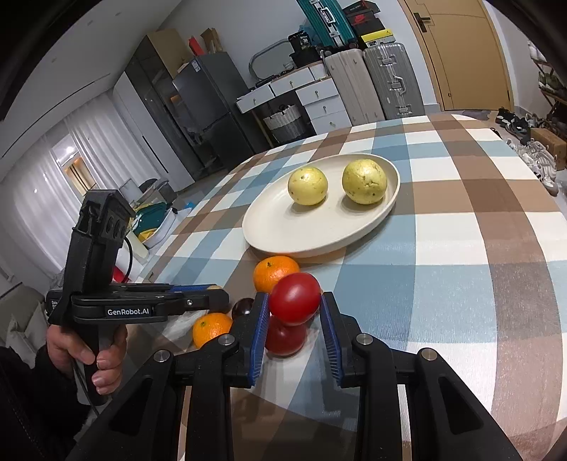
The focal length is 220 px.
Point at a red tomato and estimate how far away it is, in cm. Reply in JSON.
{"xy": [294, 298], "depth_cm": 11.1}
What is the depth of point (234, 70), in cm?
193.9
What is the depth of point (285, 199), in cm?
31.5
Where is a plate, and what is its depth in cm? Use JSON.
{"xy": [276, 226], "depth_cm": 27.7}
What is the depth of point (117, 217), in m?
0.16
